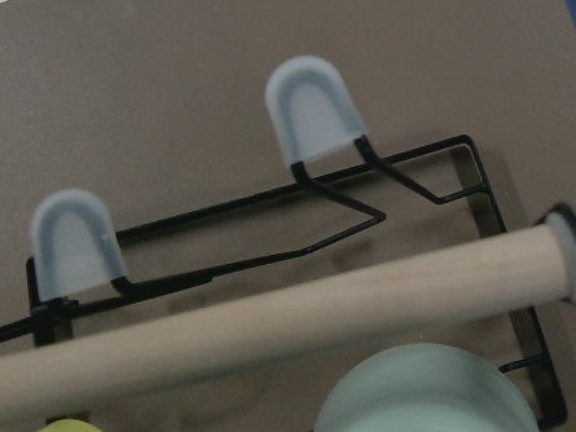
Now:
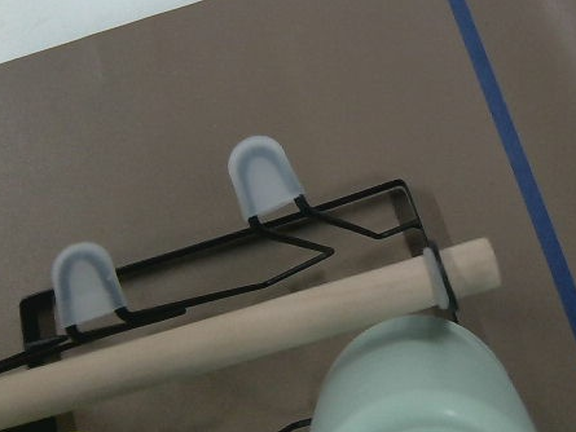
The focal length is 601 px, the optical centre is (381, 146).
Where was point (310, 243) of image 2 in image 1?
[361, 204]
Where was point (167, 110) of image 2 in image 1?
[202, 50]
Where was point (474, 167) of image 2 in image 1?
[559, 123]
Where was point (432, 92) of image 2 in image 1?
[510, 33]
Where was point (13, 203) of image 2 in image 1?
[32, 149]
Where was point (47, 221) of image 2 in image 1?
[67, 170]
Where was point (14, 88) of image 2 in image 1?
[38, 23]
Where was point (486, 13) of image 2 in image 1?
out of view
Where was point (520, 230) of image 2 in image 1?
out of view
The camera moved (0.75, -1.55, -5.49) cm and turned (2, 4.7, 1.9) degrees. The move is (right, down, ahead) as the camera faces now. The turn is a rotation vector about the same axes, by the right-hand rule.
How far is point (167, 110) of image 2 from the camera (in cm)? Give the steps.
Same point in image 1: (202, 50)
Lens distortion: small
Without the rotation = (202, 50) rotated by (-2, -4.7, -1.9) degrees = (145, 76)
Parallax in y = 76 − 110 = -34 px
Pixels from centre = 76 − 146 = -70 px
Depth = (focal length × move down − pixels from centre × move ahead) / parallax = (601 × (-1.55) − (-70) × (-5.49)) / (-34) = (-931.55 − 384.3) / (-34) = -1315.85 / (-34) = 38.7 cm
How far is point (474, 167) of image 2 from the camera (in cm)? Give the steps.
Same point in image 1: (559, 123)
Lens distortion: small
Without the rotation = (559, 123) rotated by (-2, -4.7, -1.9) degrees = (506, 139)
Parallax in x = 506 − 474 = 32 px
Pixels from centre = 506 − 381 = 125 px
Depth = (focal length × move right − pixels from centre × move ahead) / parallax = (601 × 0.75 − 125 × (-5.49)) / 32 = (450.75 − (-686.25)) / 32 = 1137 / 32 = 35.5 cm
